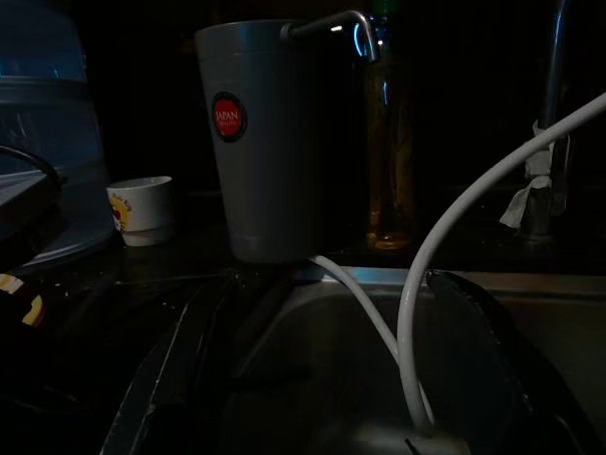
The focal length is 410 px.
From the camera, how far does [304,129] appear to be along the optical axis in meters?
0.404

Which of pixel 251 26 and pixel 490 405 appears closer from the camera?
pixel 490 405

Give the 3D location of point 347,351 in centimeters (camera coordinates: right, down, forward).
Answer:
(4.6, 12.9, 43.1)

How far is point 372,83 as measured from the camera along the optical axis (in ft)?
1.336

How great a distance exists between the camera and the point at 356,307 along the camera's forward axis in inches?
16.91

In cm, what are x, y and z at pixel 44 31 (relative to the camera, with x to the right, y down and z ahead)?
(-33.0, -24.9, 51.6)

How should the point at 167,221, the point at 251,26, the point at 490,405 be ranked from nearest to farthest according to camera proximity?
the point at 490,405 < the point at 251,26 < the point at 167,221

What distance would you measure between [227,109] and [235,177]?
6.7cm

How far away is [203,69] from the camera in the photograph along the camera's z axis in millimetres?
409

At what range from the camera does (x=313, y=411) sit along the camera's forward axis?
43.0cm

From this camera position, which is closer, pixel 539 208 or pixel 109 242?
pixel 539 208

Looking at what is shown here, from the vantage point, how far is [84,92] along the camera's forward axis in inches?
21.36

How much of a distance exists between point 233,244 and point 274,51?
209mm

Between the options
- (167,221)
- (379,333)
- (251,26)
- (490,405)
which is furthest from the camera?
(167,221)

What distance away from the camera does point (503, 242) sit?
1.442 ft

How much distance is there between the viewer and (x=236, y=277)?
0.423 meters

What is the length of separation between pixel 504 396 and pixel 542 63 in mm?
449

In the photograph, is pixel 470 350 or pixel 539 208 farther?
pixel 539 208

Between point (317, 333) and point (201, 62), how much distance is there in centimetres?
29.8

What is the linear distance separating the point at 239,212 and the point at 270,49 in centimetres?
16.4

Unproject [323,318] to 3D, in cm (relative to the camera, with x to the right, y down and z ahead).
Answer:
(2.0, 9.3, 42.5)

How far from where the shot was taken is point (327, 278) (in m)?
0.453

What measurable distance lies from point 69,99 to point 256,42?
298mm
